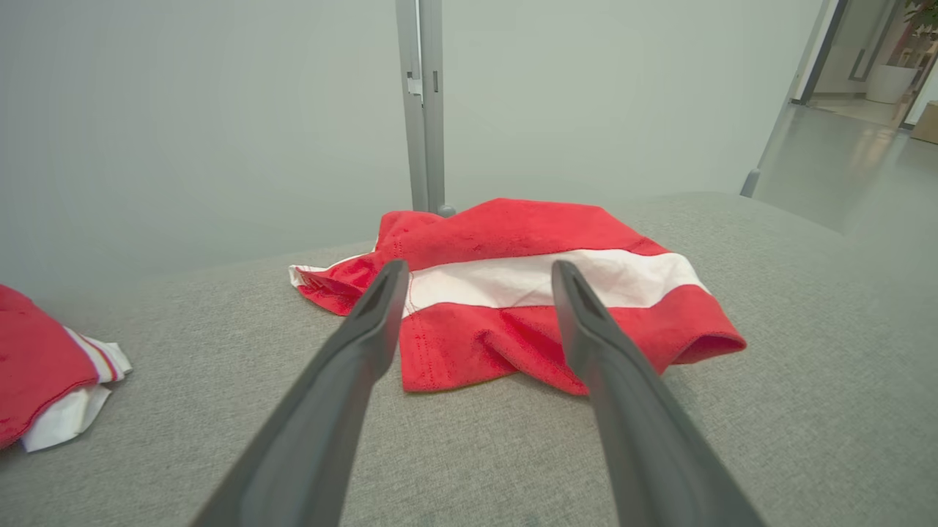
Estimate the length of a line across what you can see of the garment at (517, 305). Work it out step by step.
Actual span ~ 11.4 cm
Edges: (516, 371), (519, 199)
Apparent span = sqrt((519 - 516)**2 + (371 - 199)**2) = 172 px
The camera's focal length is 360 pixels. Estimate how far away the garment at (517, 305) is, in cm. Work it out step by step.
Distance from the camera = focal length * actual span / apparent span = 360 * 11.4 / 172 = 23.9 cm
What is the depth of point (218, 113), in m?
0.464
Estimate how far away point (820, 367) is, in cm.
23.9
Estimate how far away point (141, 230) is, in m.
0.499
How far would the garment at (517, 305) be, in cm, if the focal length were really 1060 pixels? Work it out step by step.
Distance from the camera = focal length * actual span / apparent span = 1060 * 11.4 / 172 = 70.3 cm
